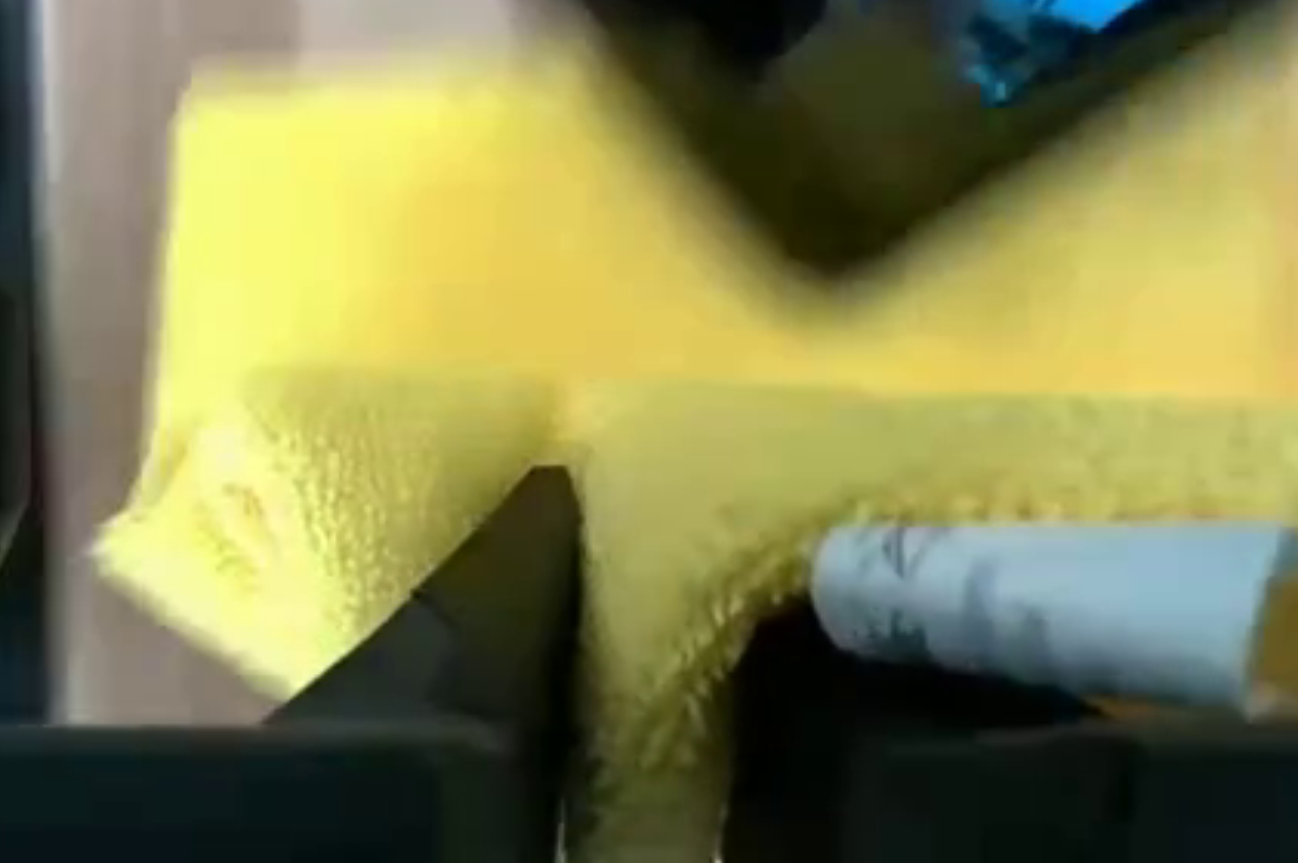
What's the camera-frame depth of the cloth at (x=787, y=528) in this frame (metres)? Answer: The cloth at (x=787, y=528) sits about 0.077 metres away.
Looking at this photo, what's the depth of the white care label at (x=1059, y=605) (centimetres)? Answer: Roughly 5.6 centimetres from the viewpoint.
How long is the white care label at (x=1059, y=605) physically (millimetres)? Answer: That's around 25 millimetres.
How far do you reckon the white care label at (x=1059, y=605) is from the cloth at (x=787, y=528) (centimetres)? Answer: roughly 2.3 centimetres
